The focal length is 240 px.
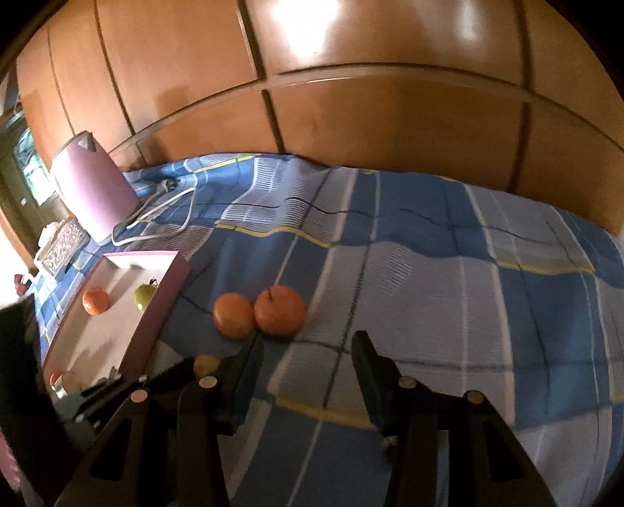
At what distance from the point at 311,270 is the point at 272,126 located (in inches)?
10.64

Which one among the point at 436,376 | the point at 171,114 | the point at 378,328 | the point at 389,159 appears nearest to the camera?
the point at 436,376

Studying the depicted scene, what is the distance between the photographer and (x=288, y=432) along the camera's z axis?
0.434 feet

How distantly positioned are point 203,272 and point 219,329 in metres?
0.091

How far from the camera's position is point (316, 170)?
0.342m

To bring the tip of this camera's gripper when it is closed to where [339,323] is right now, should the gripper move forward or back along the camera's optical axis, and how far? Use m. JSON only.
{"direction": "forward", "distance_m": 0.048}

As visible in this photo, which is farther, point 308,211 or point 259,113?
point 259,113

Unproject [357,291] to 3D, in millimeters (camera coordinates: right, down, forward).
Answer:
(42, 16, 191)

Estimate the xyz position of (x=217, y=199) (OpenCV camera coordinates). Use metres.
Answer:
(-0.142, -0.115, 0.351)

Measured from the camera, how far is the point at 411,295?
0.182 metres

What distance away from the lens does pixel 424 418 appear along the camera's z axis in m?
0.056

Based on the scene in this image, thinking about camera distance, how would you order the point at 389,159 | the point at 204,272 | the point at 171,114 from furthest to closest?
the point at 171,114, the point at 389,159, the point at 204,272

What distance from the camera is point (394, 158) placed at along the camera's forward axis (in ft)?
1.041

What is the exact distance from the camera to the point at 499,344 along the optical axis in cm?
13.6

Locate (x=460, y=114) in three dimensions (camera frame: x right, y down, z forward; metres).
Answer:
(0.211, -0.217, 0.224)

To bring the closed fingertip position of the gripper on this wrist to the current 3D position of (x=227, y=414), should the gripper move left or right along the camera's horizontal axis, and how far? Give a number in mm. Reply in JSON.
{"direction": "left", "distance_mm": 26}

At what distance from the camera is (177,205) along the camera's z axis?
38.7 cm

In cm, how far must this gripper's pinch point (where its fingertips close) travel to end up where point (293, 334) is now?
5.4

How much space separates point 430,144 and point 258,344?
1.122 ft

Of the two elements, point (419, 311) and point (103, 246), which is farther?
point (103, 246)

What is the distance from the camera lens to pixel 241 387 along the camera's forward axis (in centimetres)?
7.8

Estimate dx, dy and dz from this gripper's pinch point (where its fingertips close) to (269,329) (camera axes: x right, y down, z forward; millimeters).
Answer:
(-28, 6, 42)

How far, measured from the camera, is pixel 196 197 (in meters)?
0.375

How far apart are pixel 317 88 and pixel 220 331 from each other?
1.099 ft

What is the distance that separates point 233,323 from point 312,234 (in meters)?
0.124

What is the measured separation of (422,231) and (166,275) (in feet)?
0.865

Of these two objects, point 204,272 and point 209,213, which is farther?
point 209,213
